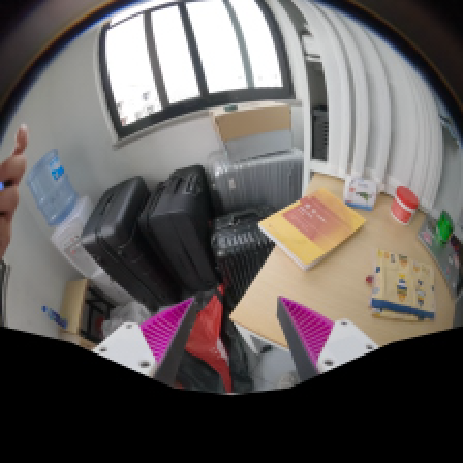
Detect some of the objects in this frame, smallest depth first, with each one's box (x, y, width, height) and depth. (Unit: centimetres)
- yellow book: [258, 188, 108, 83], 39.0 cm
- white tissue pack: [343, 176, 35, 35], 40.2 cm
- black suitcase: [81, 176, 99, 136], 57.9 cm
- black suitcase: [138, 165, 79, 129], 65.9 cm
- cardboard box: [209, 101, 85, 60], 67.2 cm
- black suitcase: [211, 205, 64, 97], 69.2 cm
- red bag: [186, 294, 46, 99], 76.4 cm
- silver suitcase: [207, 149, 97, 66], 82.1 cm

